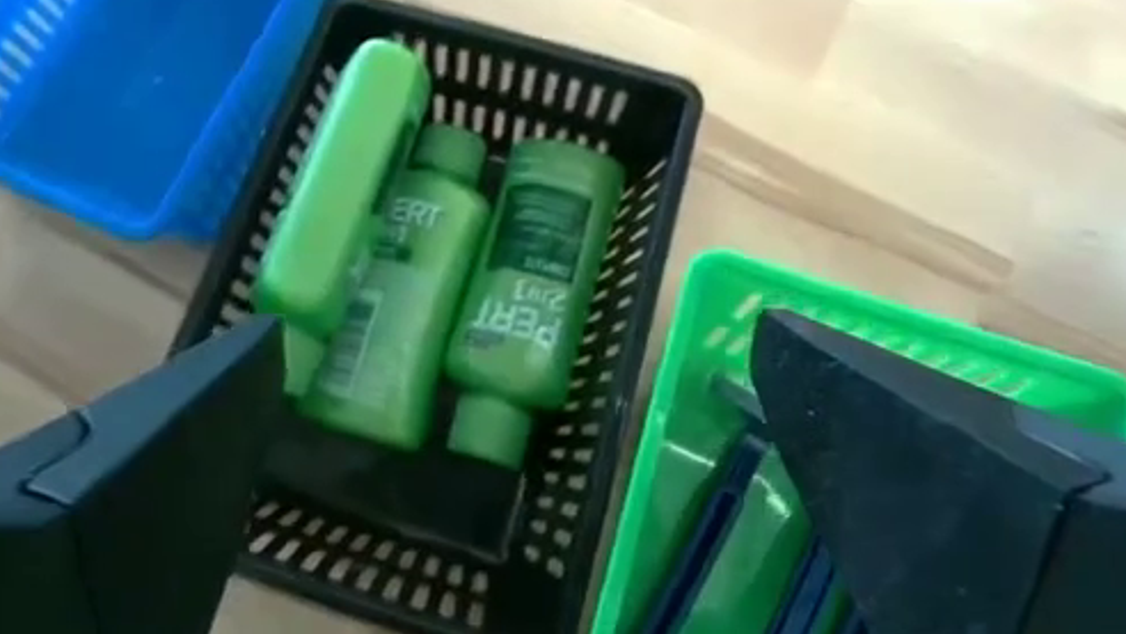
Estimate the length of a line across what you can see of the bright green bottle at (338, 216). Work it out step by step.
Real size ≈ 2.4 cm
Edges: (290, 198), (373, 230)
Size in pixels = √((373 − 290)² + (230 − 198)²) = 89 px
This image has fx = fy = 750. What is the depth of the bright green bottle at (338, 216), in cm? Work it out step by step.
Depth = focal length × real size ÷ size in pixels = 750 × 2.4 ÷ 89 = 20.2 cm
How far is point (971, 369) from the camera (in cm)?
18.7
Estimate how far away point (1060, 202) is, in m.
0.252
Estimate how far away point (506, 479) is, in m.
0.224
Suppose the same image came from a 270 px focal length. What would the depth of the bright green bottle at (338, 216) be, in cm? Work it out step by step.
Depth = focal length × real size ÷ size in pixels = 270 × 2.4 ÷ 89 = 7.3 cm
